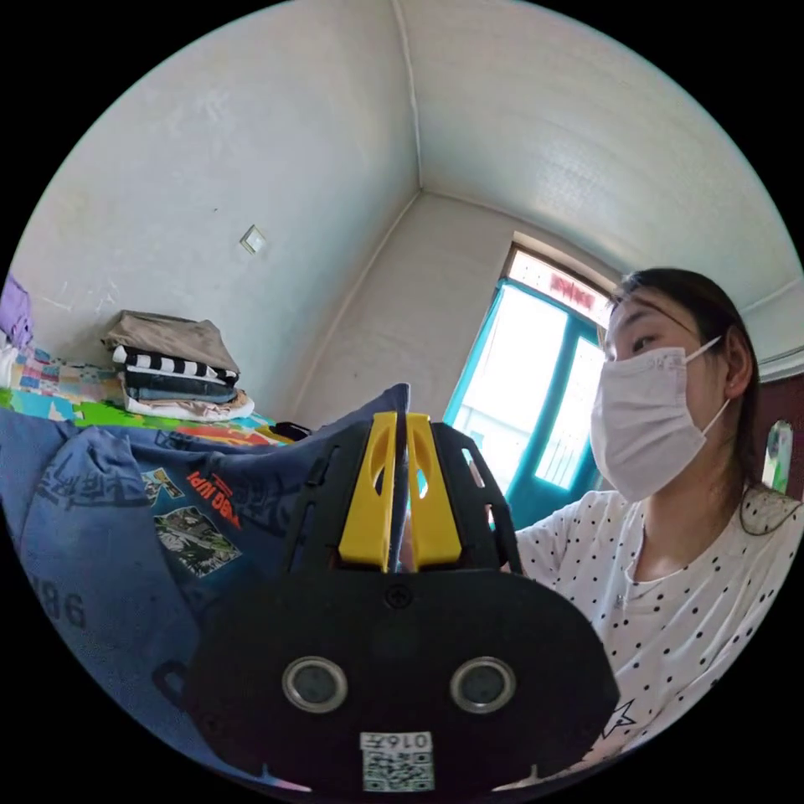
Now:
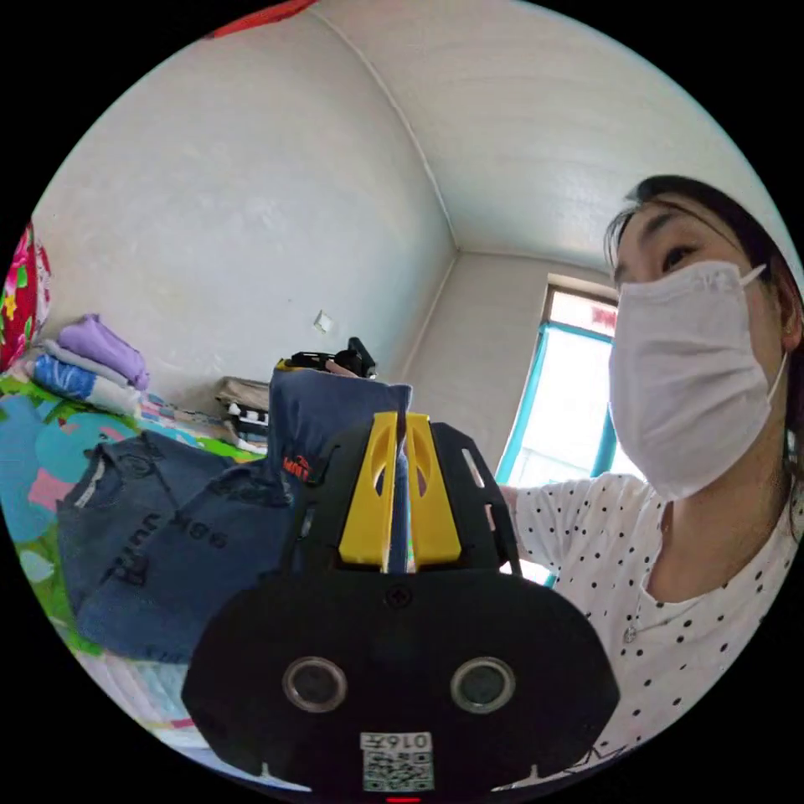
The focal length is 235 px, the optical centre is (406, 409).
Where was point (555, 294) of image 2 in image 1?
[517, 253]
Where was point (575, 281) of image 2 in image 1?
[541, 245]
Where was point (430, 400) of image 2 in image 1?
[371, 342]
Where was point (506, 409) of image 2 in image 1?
[453, 363]
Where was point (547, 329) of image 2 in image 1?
[504, 286]
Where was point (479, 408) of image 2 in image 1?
[424, 359]
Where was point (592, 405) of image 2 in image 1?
[540, 370]
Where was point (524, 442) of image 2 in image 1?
[467, 398]
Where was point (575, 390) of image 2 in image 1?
[525, 353]
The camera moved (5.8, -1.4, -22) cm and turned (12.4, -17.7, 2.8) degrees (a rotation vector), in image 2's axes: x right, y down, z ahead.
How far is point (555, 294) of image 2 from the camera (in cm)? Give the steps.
Match in image 1: (517, 253)
Lens distortion: too large to triangulate
Depth ≈ 195.5 cm
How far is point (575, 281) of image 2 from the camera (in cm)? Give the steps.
Match in image 1: (541, 245)
Lens distortion: too large to triangulate
Depth ≈ 177.5 cm
